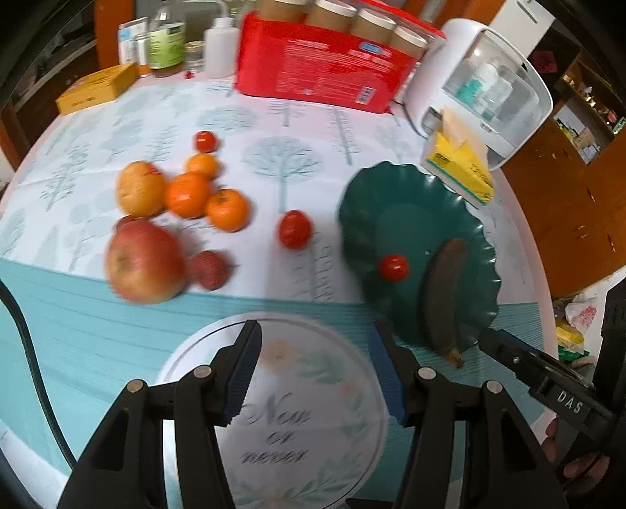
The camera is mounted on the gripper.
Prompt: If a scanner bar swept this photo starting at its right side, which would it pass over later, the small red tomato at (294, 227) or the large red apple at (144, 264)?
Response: the large red apple

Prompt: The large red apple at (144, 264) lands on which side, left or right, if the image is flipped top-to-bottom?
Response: left

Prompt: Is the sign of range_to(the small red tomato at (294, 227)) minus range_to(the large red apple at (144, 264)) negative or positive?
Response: positive

